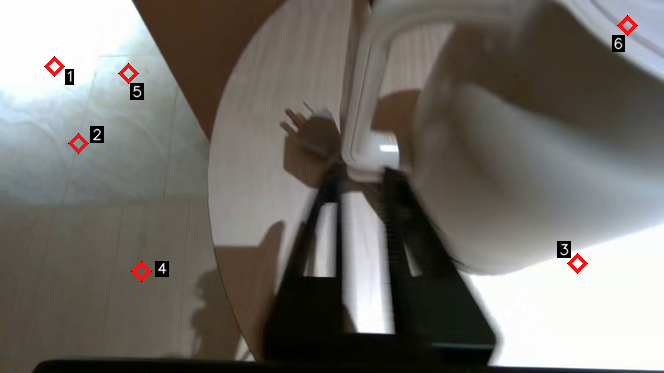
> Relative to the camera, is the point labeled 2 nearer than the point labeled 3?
No.
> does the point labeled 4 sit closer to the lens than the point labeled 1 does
Yes.
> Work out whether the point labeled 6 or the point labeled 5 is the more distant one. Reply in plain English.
That's the point labeled 5.
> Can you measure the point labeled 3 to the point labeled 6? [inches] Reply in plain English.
About 8.4 inches.
